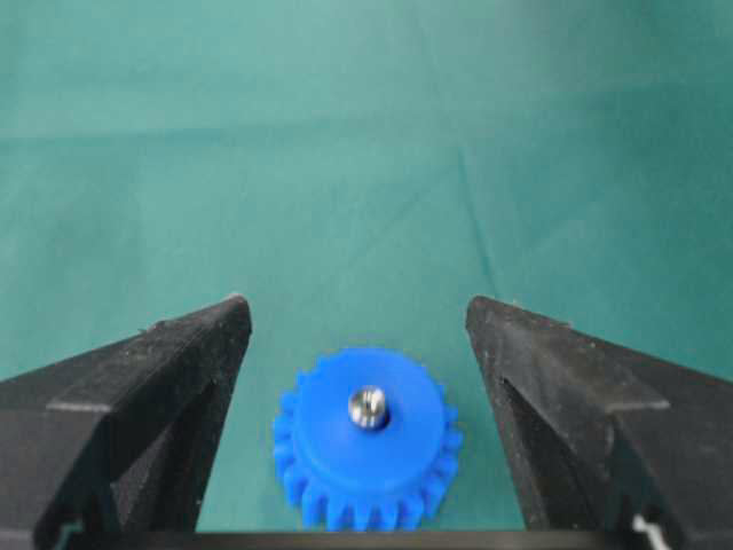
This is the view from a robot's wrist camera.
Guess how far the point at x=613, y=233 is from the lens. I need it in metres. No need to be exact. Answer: 0.35 meters
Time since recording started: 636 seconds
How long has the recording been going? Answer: The recording has been going for 636 seconds.
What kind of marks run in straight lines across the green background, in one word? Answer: Creases
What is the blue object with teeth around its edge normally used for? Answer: It is a gear, normally used to pass turning motion from one part of a machine to another.
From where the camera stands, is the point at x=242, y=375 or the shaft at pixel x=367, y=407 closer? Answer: the shaft at pixel x=367, y=407
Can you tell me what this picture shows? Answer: A blue gear with a shiny metal piece at its centre sits on a green cloth between two dark gripper fingers.
